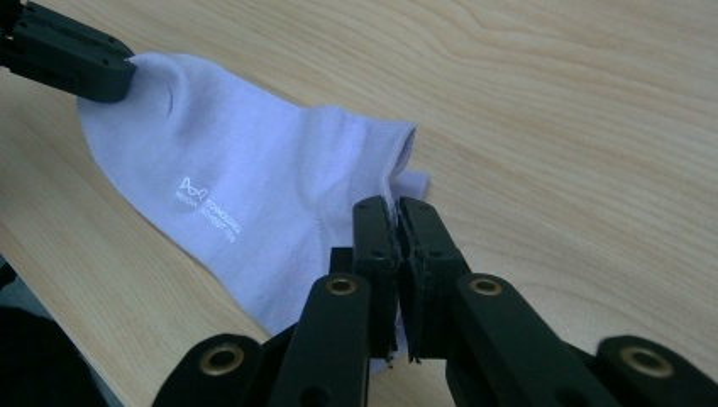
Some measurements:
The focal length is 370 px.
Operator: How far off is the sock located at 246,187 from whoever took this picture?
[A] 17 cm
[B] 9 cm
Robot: A
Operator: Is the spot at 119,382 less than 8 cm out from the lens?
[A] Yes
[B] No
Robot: B
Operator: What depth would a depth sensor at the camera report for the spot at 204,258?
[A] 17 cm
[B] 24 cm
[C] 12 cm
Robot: A
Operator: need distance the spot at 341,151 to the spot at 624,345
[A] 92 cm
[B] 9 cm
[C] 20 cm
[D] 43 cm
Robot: B
